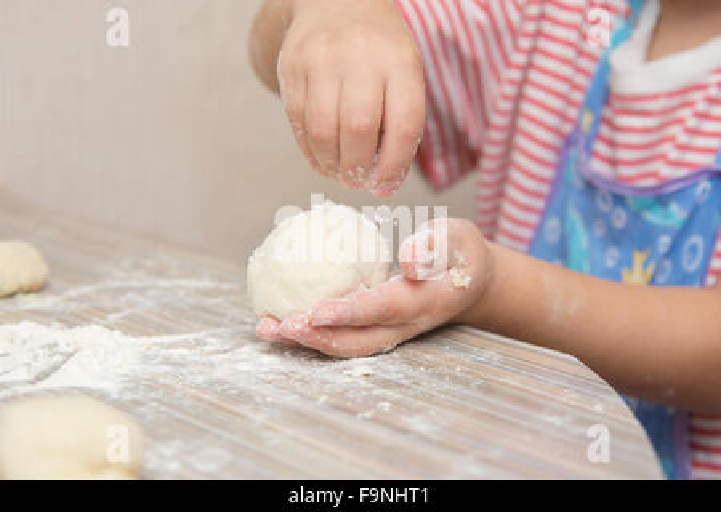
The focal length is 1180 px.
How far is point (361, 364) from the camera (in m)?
0.539
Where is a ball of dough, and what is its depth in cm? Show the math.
Pixel: (316, 260)
Edges: (249, 290), (380, 232)
Span in pixels = √((380 - 249)² + (290 - 232)²) = 143 px
True span ≈ 7.0 cm
Distance = focal length · true span / span in pixels = 1180 · 7.0 / 143 = 57.8 cm
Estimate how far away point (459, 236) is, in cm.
56.6
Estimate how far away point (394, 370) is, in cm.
53.2
